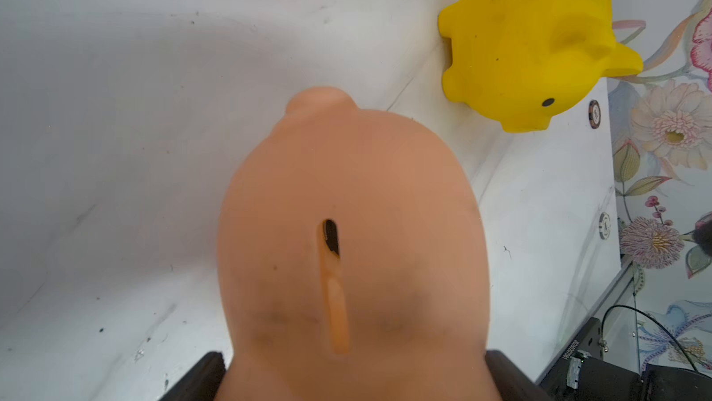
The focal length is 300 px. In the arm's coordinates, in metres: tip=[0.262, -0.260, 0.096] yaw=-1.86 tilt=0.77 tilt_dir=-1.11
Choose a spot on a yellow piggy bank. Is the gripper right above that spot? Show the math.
Yellow piggy bank: pixel (528, 26)
Spot straight below the gripper: (354, 369)
Gap right in the picture ≈ 0.137 m
Gap up in the picture ≈ 0.153 m
Picture right, in the arm's axes = (cos(yaw), sin(yaw)) = (cos(-1.86), sin(-1.86)) = (-0.285, -0.958)
Picture up, in the arm's axes = (-sin(yaw), cos(yaw)) = (0.958, -0.285)
Move = gap right · picture right + gap up · picture up = 0.137 · (-0.285, -0.958) + 0.153 · (0.958, -0.285) = (0.108, -0.175) m
Goal = tip + move = (0.262, -0.260) + (0.108, -0.175) = (0.370, -0.435) m
Distance to move = √(0.108² + (-0.175)²) = 0.206 m
Lined up (within 0.02 m)? 0.206 ≥ 0.02, so no
